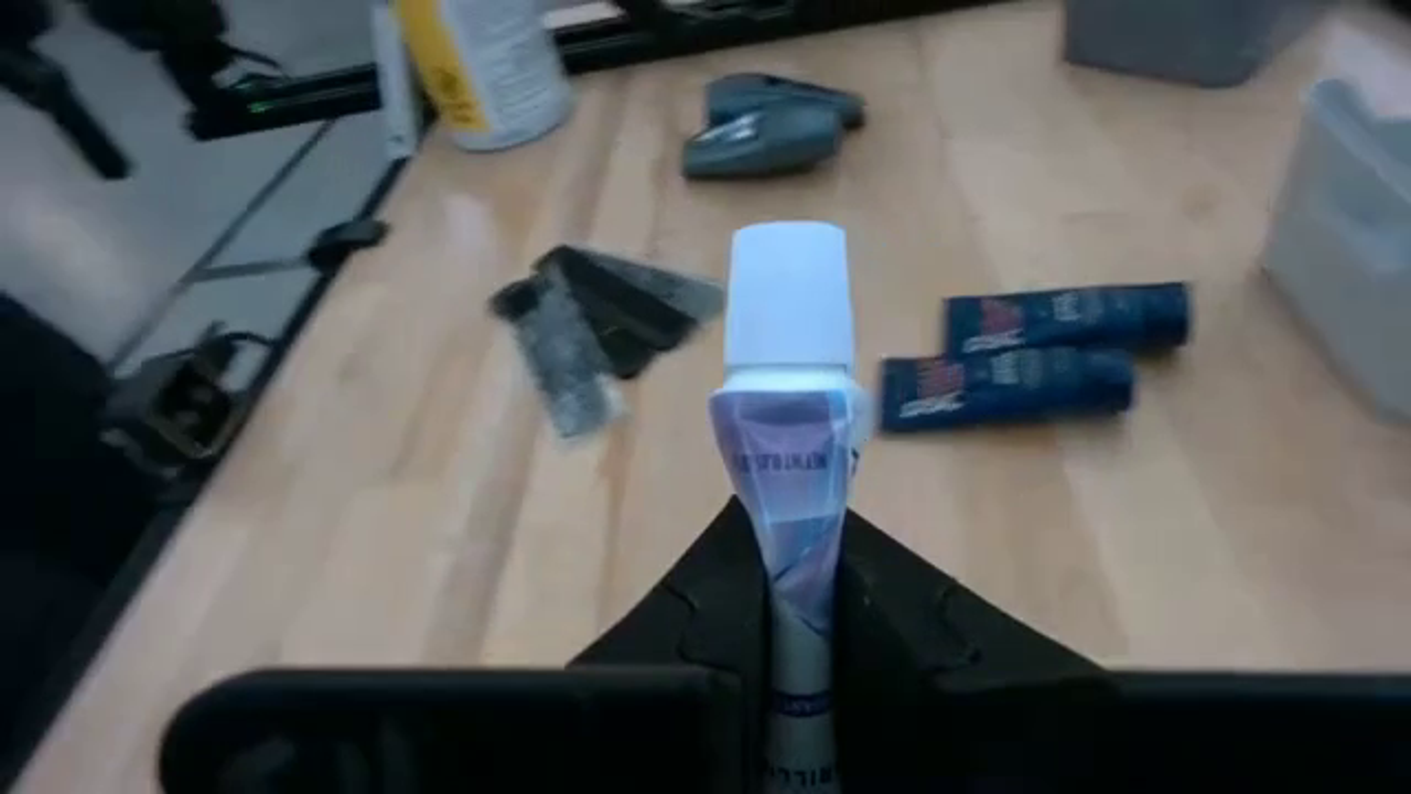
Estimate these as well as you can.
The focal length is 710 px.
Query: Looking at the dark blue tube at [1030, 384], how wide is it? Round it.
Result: 0.03 m
